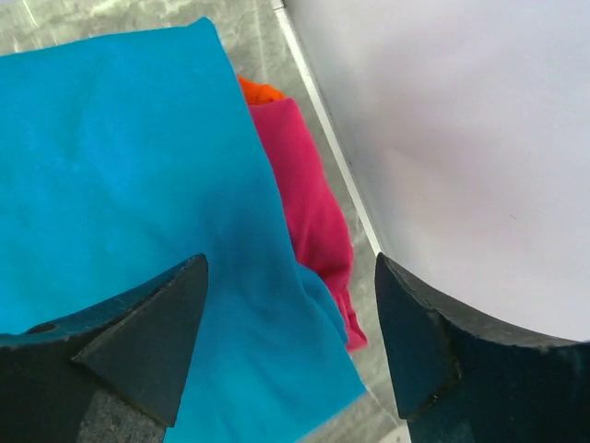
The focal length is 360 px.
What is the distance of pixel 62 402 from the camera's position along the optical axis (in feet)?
0.204

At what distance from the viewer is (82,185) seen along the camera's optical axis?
0.165m

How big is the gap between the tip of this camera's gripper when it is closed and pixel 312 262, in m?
0.044

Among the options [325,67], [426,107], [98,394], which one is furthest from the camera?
[325,67]

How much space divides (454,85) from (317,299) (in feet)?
0.461

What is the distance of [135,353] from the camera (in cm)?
8.7

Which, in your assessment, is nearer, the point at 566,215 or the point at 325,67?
the point at 566,215

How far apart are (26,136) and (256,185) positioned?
106mm

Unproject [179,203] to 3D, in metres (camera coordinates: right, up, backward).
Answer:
(-0.060, 0.008, -0.177)

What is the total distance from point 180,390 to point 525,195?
7.52 inches

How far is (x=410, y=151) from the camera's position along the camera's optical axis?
0.847 ft

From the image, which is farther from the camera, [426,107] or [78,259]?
[426,107]

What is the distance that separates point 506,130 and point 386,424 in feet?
0.811

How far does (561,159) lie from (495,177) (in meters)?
0.039

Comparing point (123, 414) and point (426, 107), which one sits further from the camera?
point (426, 107)

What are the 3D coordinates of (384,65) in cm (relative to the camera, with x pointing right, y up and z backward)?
(5.5, 10.3, -24.1)

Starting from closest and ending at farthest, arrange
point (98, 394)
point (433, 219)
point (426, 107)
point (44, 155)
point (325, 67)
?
point (98, 394) → point (44, 155) → point (426, 107) → point (433, 219) → point (325, 67)

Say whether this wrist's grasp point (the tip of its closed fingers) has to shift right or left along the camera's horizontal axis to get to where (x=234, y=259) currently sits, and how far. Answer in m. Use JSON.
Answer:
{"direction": "left", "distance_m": 0.028}

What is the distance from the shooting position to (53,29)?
0.204 m

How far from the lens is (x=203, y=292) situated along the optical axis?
14.3 cm

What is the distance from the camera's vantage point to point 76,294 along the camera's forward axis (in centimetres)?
16.0

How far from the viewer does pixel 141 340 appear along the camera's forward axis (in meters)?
0.090

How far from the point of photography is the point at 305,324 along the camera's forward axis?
0.606 feet

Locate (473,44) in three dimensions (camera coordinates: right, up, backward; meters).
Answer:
(0.086, 0.088, -0.181)

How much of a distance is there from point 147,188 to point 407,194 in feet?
0.632

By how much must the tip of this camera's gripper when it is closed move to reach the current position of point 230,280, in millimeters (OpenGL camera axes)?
(-31, -12, -32)

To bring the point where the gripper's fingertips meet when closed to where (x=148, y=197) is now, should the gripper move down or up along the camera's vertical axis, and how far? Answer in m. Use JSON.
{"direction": "up", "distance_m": 0.029}
